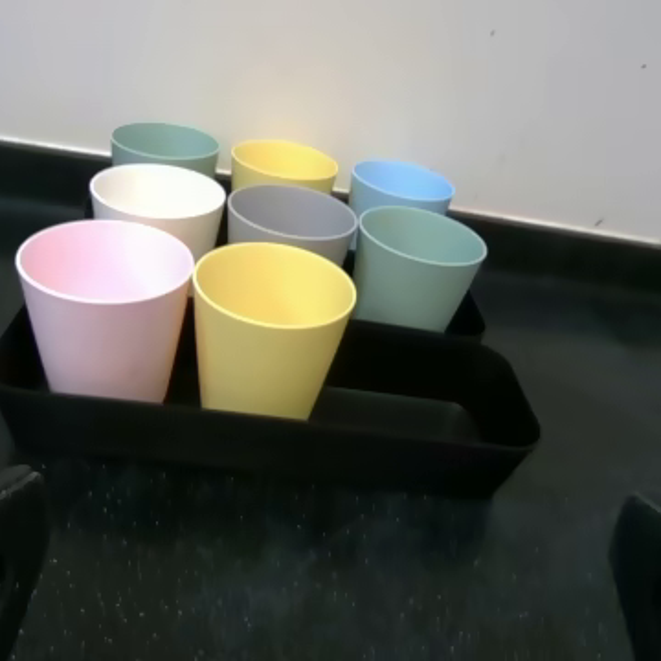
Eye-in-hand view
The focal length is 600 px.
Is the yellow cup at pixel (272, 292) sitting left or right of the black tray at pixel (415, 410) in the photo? left
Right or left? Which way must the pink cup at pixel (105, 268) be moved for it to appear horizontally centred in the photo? right
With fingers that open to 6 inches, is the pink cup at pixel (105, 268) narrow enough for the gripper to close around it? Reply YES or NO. YES
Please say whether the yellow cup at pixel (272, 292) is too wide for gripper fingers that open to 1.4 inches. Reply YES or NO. YES
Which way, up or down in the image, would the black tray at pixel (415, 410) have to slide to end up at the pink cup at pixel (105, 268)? up
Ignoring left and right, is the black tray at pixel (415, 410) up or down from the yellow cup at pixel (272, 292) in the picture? down
